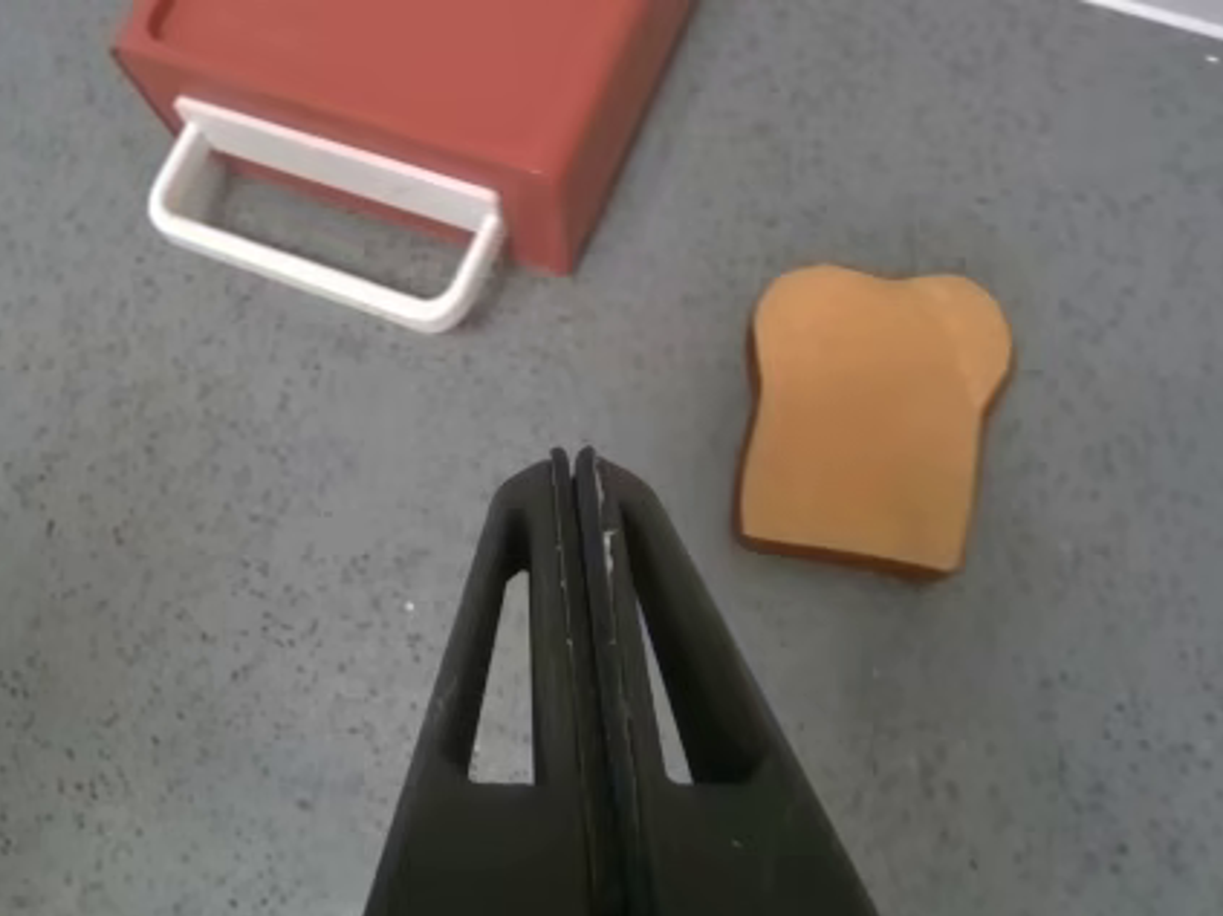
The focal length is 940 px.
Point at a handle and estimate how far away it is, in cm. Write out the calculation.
Pixel: (224, 131)
Edge pixels: (303, 288), (347, 148)
Size in the image = √((347 - 303)² + (288 - 148)²) = 147 px
True size ≈ 5.8 cm
Depth = focal length × true size / size in the image = 940 × 5.8 / 147 = 37.1 cm
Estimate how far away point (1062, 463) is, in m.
0.36
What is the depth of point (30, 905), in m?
0.38
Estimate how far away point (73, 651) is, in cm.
40.1
